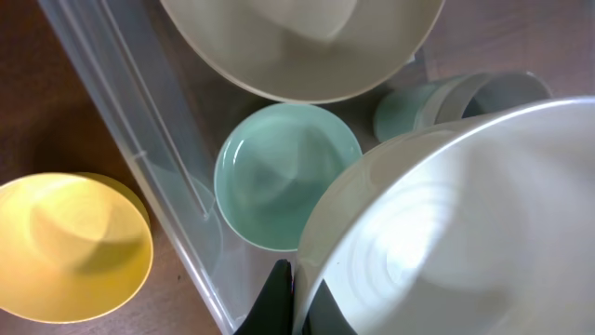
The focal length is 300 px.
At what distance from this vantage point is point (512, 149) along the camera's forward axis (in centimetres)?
10.7

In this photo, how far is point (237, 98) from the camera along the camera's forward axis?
0.267 metres

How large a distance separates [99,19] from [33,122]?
0.315ft

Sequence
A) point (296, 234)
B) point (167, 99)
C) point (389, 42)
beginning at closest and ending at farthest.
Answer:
point (389, 42)
point (167, 99)
point (296, 234)

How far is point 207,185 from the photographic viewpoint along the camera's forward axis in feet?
0.916

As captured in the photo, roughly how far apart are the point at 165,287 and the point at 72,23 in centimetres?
23.8

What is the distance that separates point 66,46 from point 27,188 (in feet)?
0.362

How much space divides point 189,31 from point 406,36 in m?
0.155

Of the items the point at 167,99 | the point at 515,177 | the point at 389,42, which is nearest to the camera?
the point at 515,177

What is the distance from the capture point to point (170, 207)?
276 mm

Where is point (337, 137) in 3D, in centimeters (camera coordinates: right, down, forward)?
(3.5, -2.8, 27.4)

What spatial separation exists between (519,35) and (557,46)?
0.187 ft

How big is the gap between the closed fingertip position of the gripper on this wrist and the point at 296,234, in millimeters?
190

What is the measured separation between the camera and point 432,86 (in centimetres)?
22.7

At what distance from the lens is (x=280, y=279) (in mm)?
77

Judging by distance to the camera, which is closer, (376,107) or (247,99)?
(247,99)

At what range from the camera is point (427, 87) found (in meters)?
0.234

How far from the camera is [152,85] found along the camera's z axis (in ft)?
0.815

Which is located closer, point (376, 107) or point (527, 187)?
point (527, 187)

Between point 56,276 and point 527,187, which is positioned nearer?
point 527,187

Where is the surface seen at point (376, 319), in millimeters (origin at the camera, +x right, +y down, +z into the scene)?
(33, 63, 126)

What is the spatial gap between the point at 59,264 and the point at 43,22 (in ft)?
0.644

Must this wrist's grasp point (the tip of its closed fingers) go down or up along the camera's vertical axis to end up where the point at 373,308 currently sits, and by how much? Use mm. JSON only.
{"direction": "down", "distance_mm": 25}

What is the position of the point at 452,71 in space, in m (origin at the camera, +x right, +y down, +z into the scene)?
(0.160, -0.101, 0.313)

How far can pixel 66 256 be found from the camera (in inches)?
10.28

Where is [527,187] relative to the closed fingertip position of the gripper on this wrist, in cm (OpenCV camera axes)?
(9.0, -2.6, 2.1)

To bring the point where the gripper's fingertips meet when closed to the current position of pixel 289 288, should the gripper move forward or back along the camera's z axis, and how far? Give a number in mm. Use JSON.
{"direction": "back", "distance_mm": 21}
